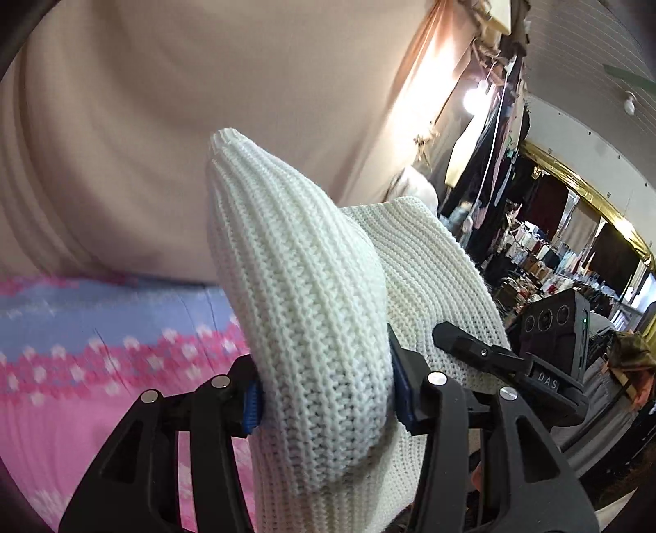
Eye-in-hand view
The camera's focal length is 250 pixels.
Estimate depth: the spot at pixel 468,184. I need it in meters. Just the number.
0.918
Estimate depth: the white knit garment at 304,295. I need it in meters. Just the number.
0.082
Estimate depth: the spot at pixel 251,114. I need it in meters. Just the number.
0.443
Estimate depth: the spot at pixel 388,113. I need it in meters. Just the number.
0.645
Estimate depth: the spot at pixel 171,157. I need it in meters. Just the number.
0.394
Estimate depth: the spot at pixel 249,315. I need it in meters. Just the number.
0.086
